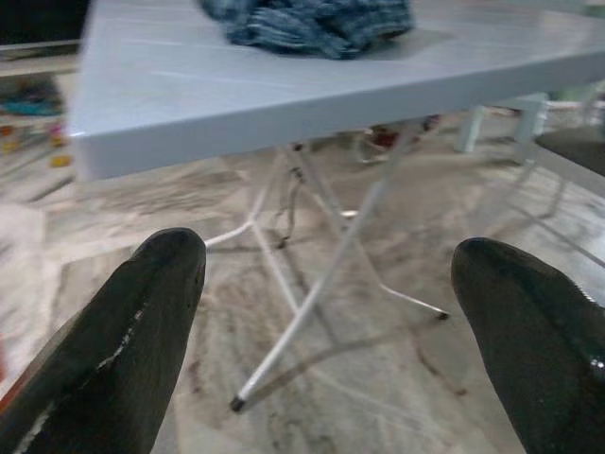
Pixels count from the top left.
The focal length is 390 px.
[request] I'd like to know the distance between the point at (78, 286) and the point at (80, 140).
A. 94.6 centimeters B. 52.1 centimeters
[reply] A. 94.6 centimeters
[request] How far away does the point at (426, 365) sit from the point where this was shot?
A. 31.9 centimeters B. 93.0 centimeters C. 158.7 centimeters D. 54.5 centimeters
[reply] B. 93.0 centimeters
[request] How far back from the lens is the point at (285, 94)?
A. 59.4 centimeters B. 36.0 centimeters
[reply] B. 36.0 centimeters
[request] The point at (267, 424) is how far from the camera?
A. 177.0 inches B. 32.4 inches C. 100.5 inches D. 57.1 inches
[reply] B. 32.4 inches
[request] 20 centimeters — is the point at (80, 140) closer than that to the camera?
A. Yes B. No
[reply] B. No
